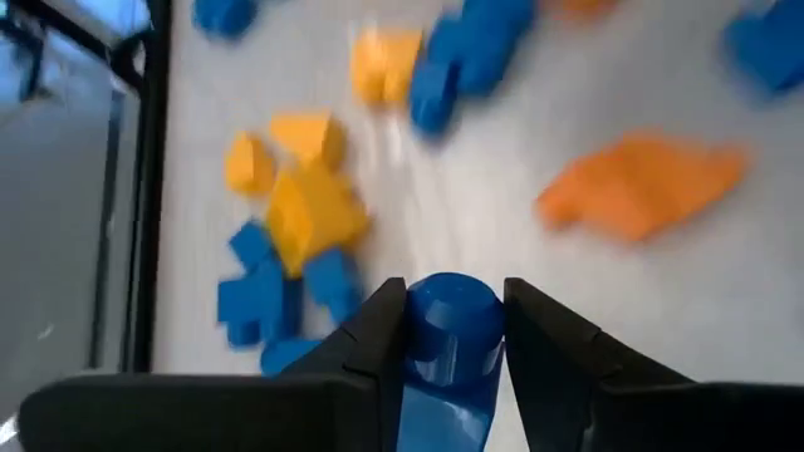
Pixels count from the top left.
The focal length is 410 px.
<question>Not the length, the width: how wide is the orange block at <632, 188> (cm)?</question>
<answer>6 cm</answer>
<question>Does the yellow block at <317, 219> stretch wider than 20 cm?</question>
<answer>no</answer>
<question>Which is closest to the camera between the orange block at <632, 188> and the yellow block at <317, 219>?</question>
<answer>the orange block</answer>
